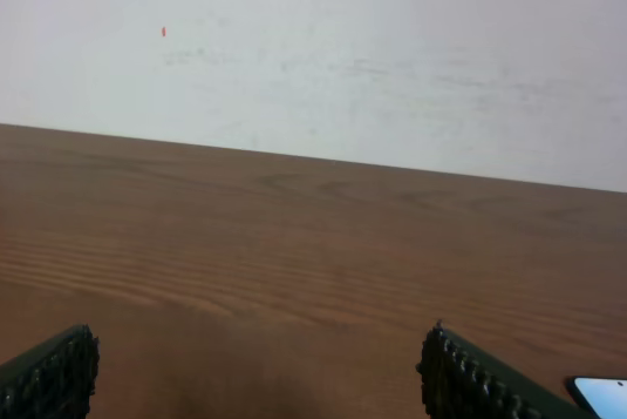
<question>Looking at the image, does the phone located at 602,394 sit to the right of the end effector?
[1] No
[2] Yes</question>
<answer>[2] Yes</answer>
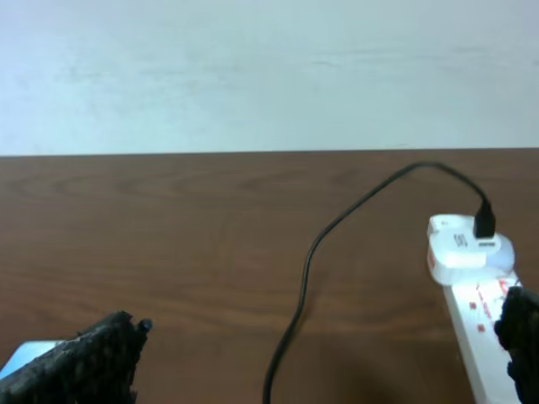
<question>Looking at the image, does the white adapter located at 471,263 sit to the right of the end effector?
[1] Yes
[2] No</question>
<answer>[1] Yes</answer>
